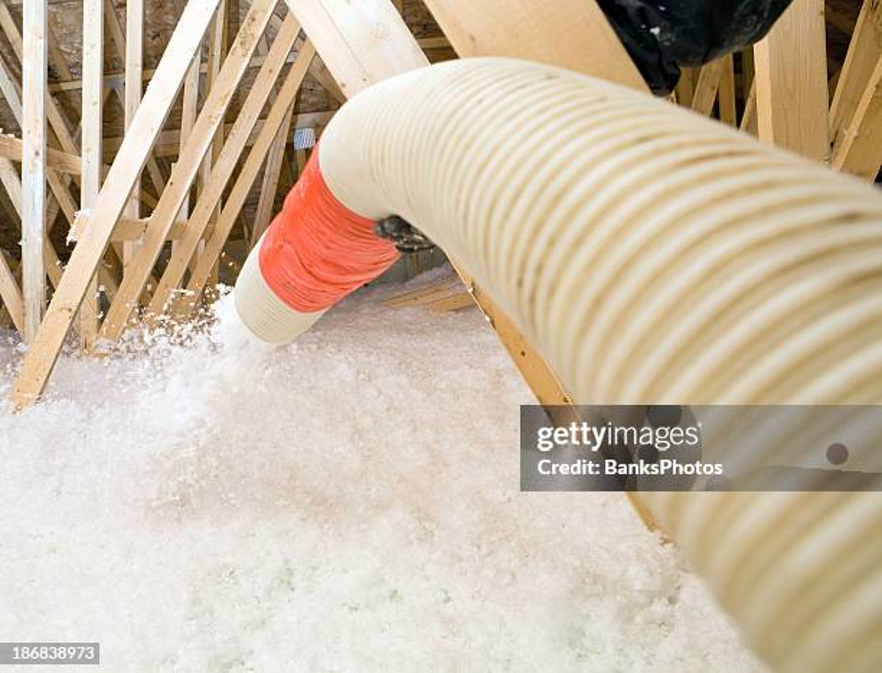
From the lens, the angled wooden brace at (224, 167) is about 2.59 m away.
